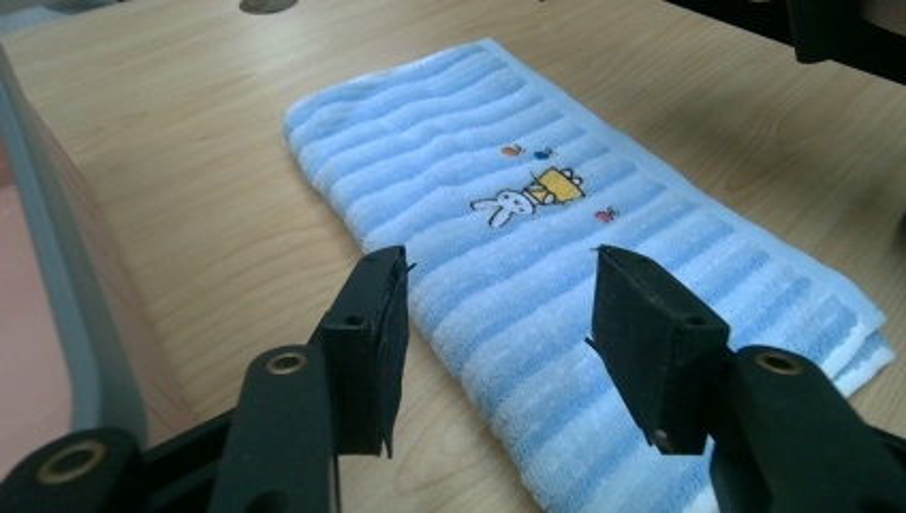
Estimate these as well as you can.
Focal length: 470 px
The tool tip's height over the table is 0.072 metres.
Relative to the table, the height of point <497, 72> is 0.018 metres.
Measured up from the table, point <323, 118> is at 0.021 metres.
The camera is 0.165 metres above the table.
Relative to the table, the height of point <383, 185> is 0.018 metres.
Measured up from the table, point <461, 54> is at 0.022 metres.
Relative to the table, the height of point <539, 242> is 0.015 metres.
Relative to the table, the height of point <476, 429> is 0.000 metres.
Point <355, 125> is 0.017 metres above the table.
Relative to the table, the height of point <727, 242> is 0.015 metres.
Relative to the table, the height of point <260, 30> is 0.000 metres.
